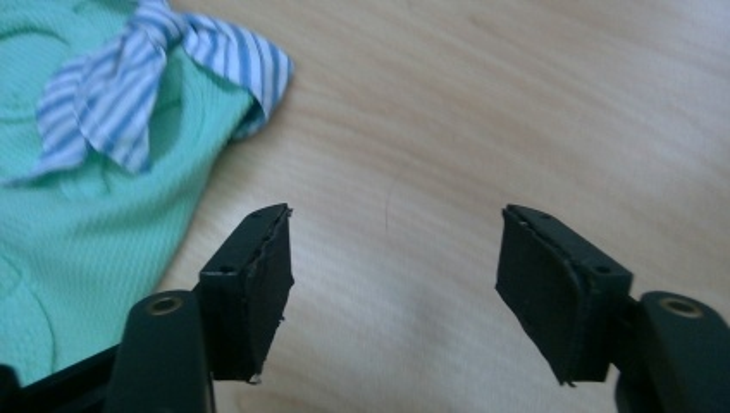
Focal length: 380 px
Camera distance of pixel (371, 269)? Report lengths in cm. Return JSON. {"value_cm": 15.0}
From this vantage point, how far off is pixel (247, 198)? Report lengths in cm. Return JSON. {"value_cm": 16.0}
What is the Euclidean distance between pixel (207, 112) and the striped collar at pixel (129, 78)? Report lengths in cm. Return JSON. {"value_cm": 3.3}
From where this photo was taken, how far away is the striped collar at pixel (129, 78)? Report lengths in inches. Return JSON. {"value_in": 6.1}
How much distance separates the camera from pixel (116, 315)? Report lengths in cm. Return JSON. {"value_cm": 13.4}
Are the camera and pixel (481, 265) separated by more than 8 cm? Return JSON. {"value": true}
